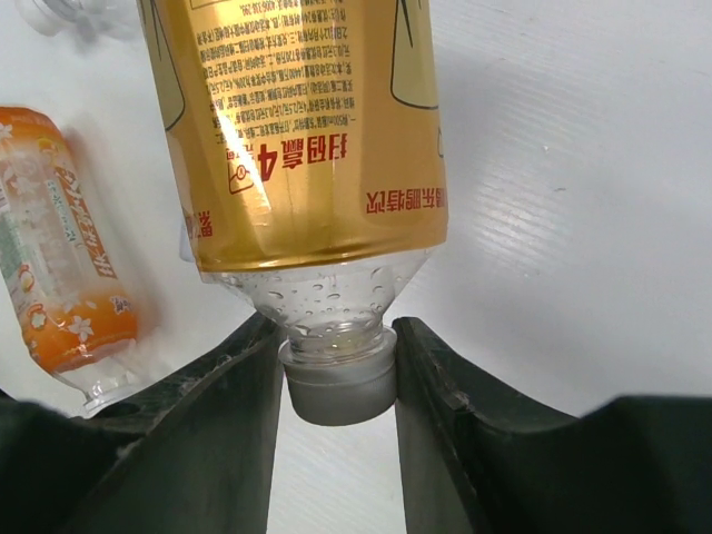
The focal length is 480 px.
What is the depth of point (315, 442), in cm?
29.7
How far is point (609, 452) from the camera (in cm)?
3.4
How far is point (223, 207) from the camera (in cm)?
9.9
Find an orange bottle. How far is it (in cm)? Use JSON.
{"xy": [70, 299], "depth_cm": 28.6}
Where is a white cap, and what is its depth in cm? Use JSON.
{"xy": [342, 392], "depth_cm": 11.5}
